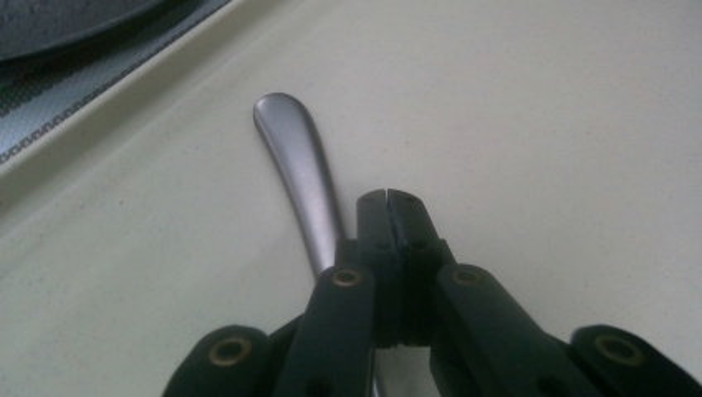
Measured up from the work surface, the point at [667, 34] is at 0.0 inches.
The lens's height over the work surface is 4.3 inches.
